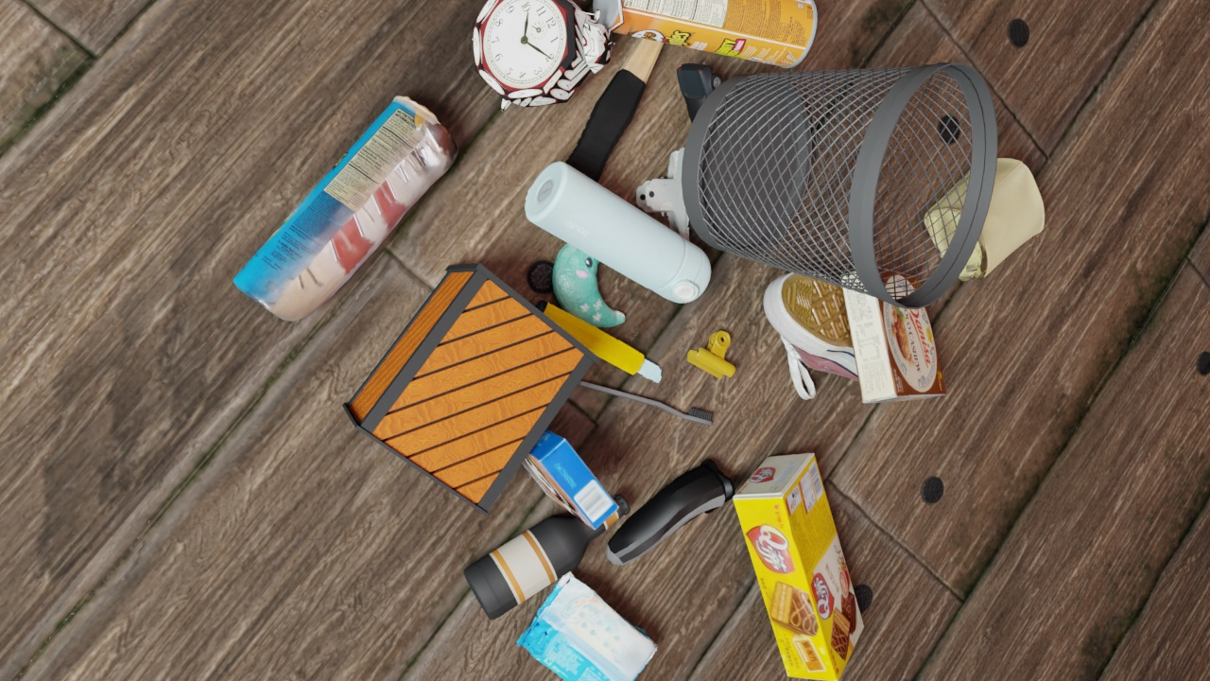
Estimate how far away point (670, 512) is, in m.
0.920
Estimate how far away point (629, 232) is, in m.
0.843
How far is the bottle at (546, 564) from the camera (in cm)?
89.8
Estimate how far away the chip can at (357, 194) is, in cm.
79.7
